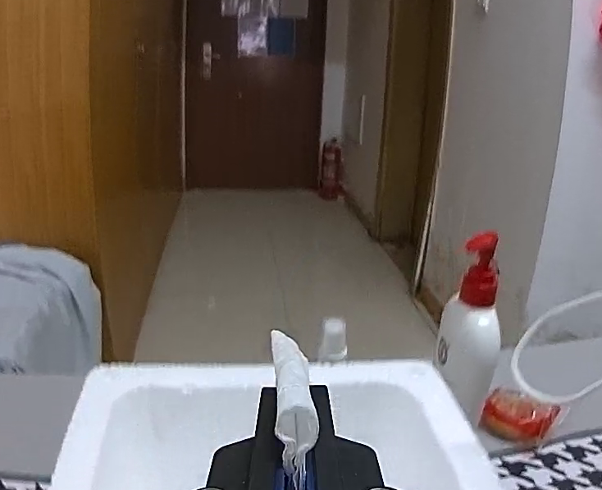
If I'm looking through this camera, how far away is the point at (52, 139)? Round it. About 47 in.
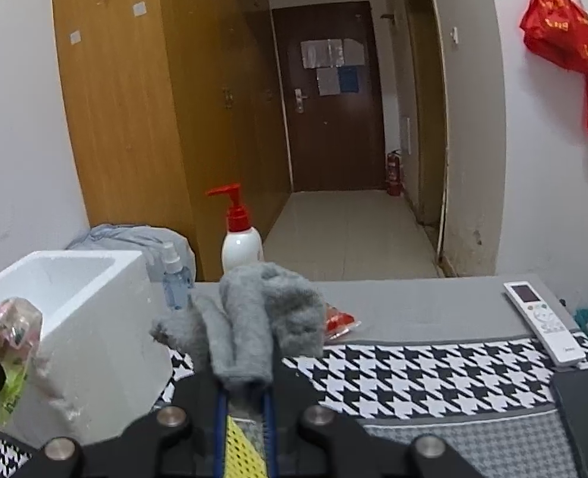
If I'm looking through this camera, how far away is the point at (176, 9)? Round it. About 52 in.
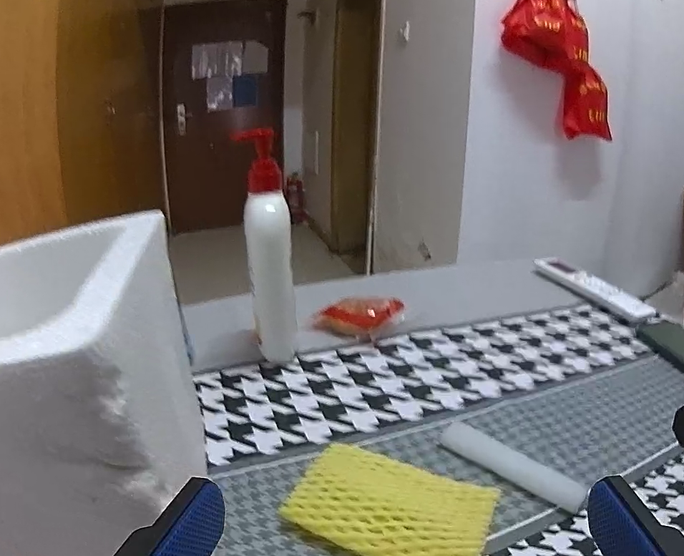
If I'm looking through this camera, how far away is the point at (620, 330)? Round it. About 17 in.
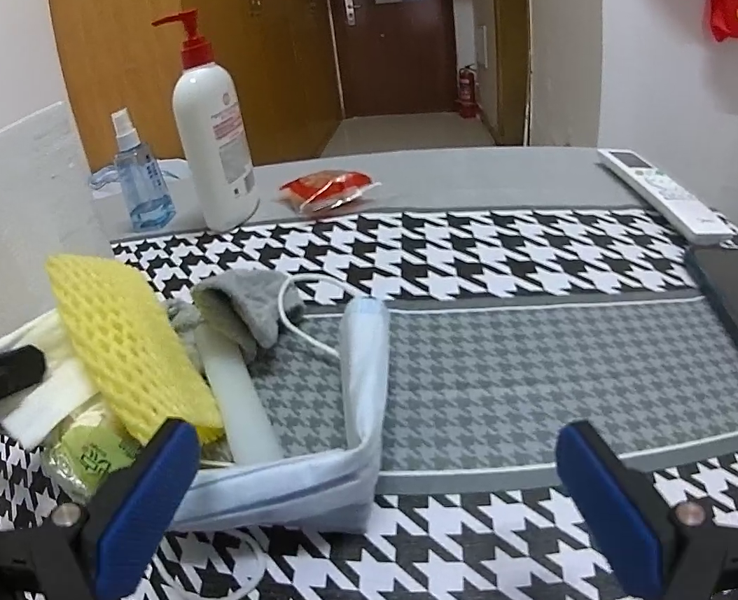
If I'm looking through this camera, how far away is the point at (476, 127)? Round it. About 122 in.
